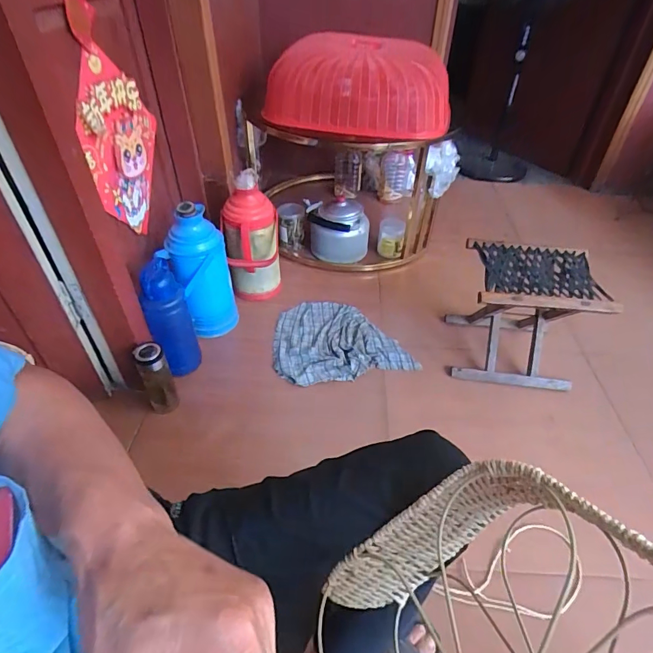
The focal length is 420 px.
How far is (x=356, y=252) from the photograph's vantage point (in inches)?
57.41

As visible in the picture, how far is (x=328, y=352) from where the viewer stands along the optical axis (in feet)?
3.843

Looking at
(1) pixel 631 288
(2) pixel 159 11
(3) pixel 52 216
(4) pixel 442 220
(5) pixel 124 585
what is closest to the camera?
(5) pixel 124 585

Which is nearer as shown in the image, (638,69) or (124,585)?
(124,585)

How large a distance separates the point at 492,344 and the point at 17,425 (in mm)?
1049

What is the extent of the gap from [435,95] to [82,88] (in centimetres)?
94.5

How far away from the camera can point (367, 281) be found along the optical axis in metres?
1.431

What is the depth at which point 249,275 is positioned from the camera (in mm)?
1266

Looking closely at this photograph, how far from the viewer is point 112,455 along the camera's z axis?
0.992 feet

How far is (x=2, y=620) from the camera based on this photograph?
0.228 meters

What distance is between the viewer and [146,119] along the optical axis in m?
1.007

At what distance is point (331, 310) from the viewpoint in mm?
1281

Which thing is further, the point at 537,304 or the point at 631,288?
the point at 631,288

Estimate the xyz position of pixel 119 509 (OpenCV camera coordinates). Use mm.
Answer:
(-121, 107, 253)

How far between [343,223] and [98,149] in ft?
2.342

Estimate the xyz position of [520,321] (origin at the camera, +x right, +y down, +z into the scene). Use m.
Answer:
(0.585, -0.016, 1.241)

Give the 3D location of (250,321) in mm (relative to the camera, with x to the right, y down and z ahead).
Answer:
(-225, -16, 1257)

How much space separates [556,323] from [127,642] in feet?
4.250

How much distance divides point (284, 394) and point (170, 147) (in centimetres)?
74.0

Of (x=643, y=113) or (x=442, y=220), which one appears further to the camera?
(x=643, y=113)

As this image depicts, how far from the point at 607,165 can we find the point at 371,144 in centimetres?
146.7

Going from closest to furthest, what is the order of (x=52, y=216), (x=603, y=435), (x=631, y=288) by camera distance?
(x=52, y=216)
(x=603, y=435)
(x=631, y=288)

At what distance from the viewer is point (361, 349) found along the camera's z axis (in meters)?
1.171
